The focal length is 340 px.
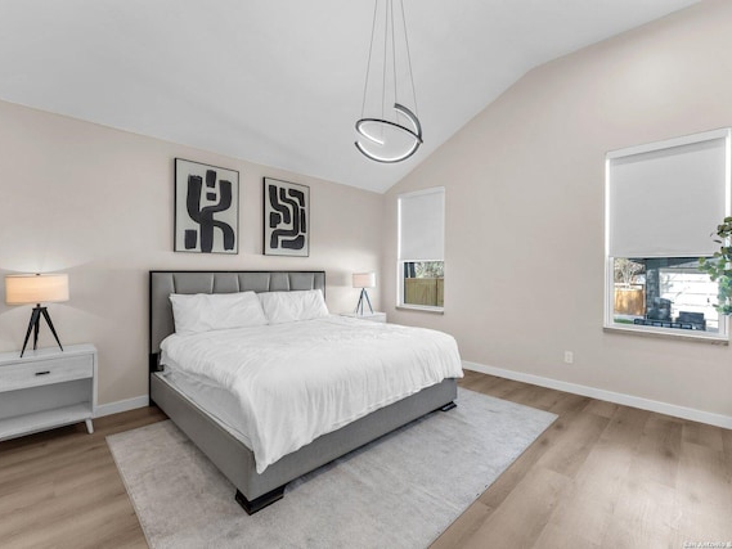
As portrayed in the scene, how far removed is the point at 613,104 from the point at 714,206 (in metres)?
1.36

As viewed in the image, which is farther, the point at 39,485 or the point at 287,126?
the point at 287,126

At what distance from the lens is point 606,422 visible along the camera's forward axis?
2938 mm

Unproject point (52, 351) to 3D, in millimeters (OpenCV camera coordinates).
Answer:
(-2492, 614, 2855)

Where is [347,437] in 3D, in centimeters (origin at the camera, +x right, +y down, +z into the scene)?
(-12, 112, 236)

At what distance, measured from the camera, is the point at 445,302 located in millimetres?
4925

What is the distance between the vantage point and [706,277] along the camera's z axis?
2964mm

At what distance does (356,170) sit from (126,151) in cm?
273

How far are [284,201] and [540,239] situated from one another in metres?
3.22

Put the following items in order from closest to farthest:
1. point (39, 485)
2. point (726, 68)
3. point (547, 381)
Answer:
point (39, 485) < point (726, 68) < point (547, 381)

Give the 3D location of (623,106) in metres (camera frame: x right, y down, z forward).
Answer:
(2.59, -1.69, 3.32)

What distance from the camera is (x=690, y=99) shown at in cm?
294

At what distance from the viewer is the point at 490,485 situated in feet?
6.92

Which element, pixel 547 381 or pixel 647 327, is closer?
pixel 647 327

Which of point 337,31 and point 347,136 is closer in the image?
point 337,31

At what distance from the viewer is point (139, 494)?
2114mm

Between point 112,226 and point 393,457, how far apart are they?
3241mm

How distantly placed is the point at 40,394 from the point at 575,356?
5.07 m

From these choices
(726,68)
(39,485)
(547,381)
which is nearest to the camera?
(39,485)

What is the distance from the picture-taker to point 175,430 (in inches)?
117

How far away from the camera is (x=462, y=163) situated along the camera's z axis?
4.67 metres

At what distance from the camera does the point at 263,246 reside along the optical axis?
4.40 m

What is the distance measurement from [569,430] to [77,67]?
4926 millimetres
